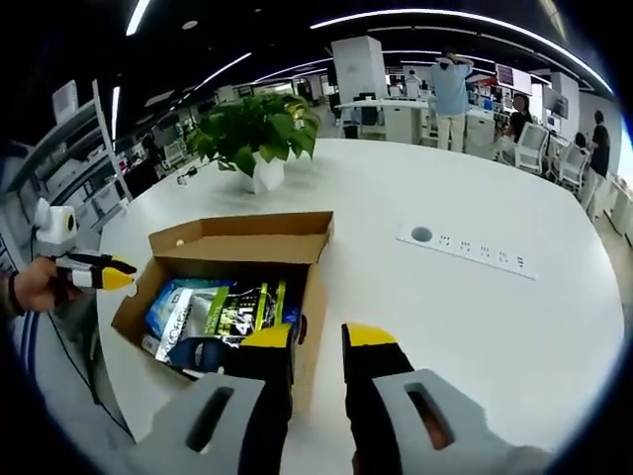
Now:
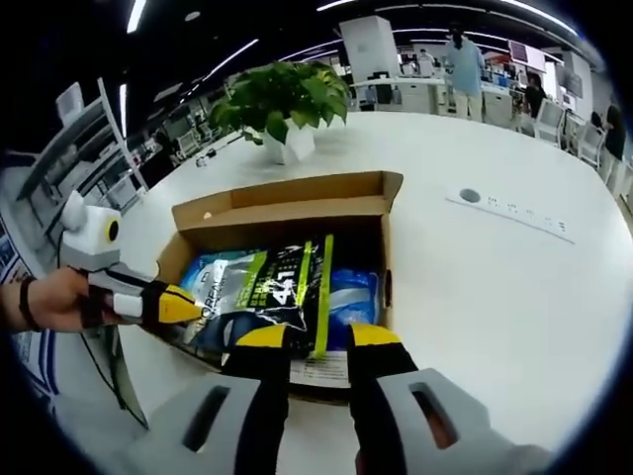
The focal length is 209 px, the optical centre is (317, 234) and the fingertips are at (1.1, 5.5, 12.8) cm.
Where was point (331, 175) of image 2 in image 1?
[284, 214]
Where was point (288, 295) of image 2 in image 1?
[248, 327]
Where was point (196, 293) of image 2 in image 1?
[167, 312]
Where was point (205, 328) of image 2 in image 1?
[175, 347]
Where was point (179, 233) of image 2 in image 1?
[154, 258]
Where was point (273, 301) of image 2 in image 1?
[236, 331]
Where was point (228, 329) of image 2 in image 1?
[199, 351]
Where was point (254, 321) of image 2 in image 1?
[221, 346]
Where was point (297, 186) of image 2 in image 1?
[255, 222]
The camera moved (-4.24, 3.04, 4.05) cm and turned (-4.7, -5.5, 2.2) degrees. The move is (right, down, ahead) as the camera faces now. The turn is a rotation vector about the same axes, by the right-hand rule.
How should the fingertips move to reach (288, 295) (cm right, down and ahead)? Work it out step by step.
Match in image 1: (248, 327)
Lens distortion: too large to triangulate
Depth by eye ~ 16.6 cm
Right of the camera ~ -2.4 cm
Down from the camera ~ 5.1 cm
From the fingertips = (right, down, depth) - fingertips = (-2.4, 5.1, 16.6) - (1.1, 5.5, 12.8) = (-3.5, -0.4, 3.8) cm
Between the fingers? no
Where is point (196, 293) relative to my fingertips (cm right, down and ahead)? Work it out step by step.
Match in image 1: (167, 312)
Lens distortion: too large to triangulate
Depth by eye ~ 23.3 cm
Right of the camera ~ -15.9 cm
Down from the camera ~ 7.8 cm
From the fingertips = (right, down, depth) - fingertips = (-15.9, 7.8, 23.3) - (1.1, 5.5, 12.8) = (-17.0, 2.3, 10.5) cm
Between the fingers? no
